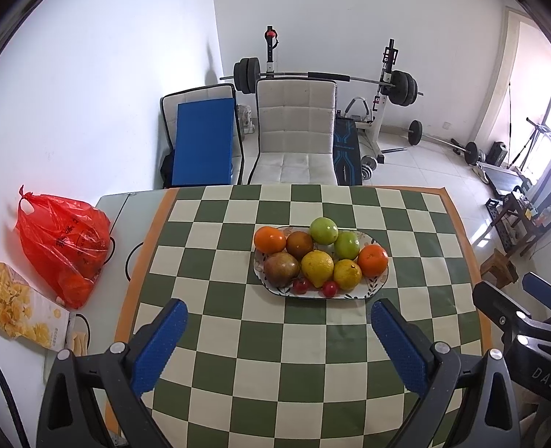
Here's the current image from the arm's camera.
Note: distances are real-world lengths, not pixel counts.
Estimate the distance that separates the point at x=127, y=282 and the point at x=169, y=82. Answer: Roughly 109.8 centimetres.
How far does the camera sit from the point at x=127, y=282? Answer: Roughly 43.9 centimetres.
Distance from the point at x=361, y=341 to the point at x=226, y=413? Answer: Roughly 27.9 centimetres.
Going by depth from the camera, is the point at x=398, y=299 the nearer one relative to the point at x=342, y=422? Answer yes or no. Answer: No.
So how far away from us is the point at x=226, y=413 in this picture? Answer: Roughly 27.7 centimetres.
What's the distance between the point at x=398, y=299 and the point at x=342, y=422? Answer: Roughly 26.5 centimetres.
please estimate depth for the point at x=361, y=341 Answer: Roughly 34.8 centimetres.
